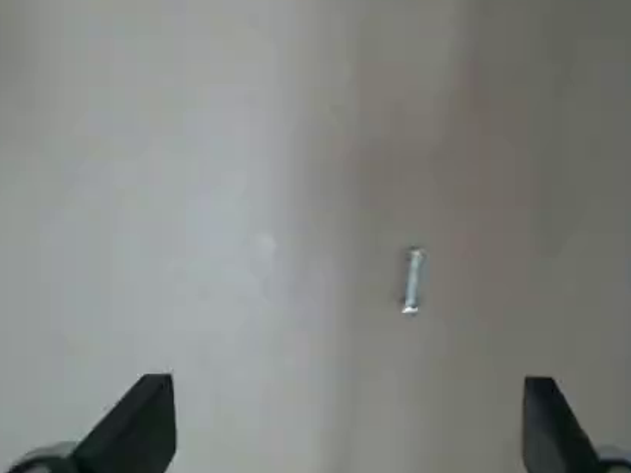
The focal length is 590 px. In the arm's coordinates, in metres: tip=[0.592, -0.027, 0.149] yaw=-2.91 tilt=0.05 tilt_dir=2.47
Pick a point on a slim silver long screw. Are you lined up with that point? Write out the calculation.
Slim silver long screw: at (415, 281)
Spot straight below the gripper: (364, 242)
Offset right in the picture ≈ 0.027 m
Offset up in the picture ≈ -0.022 m
Picture right, in the arm's axes = (cos(yaw), sin(yaw)) = (cos(-2.91), sin(-2.91)) = (-0.973, -0.230)
Picture up, in the arm's axes = (-sin(yaw), cos(yaw)) = (0.230, -0.973)
Move = offset right * picture right + offset up * picture up = 0.027 * (-0.973, -0.230) + (-0.022) * (0.230, -0.973) = (-0.031, 0.015) m
Target = tip + move = (0.592, -0.027) + (-0.031, 0.015) = (0.561, -0.012) m
Length of the move = sqrt((-0.031)^2 + 0.015^2) = 0.034 m
Lined up (within 0.02 m)? 0.034 >= 0.02, so no
